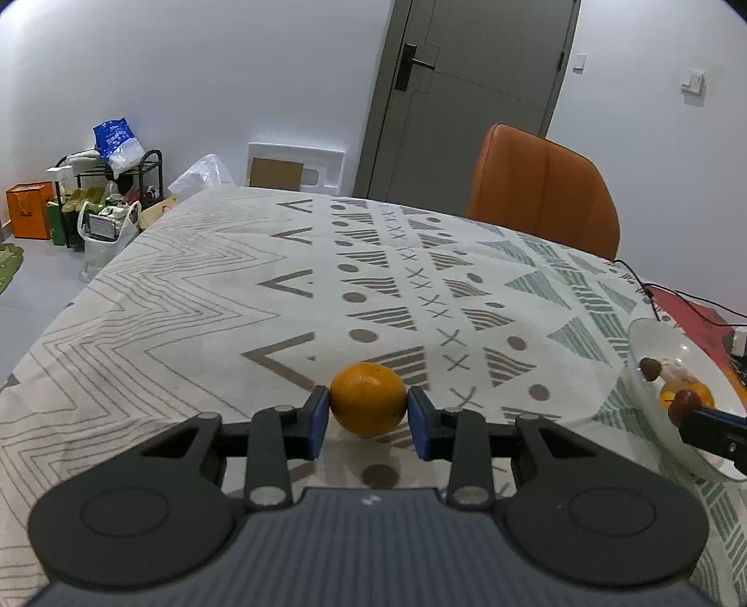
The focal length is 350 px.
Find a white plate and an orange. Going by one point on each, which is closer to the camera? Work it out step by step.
White plate: at (652, 338), depth ~ 27.0 cm
Orange: at (367, 392), depth ~ 14.1 cm
Comparison: 14.1 < 27.0
Closer to the camera: orange
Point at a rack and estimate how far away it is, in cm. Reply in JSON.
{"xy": [146, 165], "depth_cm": 131.8}
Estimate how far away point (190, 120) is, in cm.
129.4
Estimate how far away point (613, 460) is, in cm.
6.1
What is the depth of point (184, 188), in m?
1.29
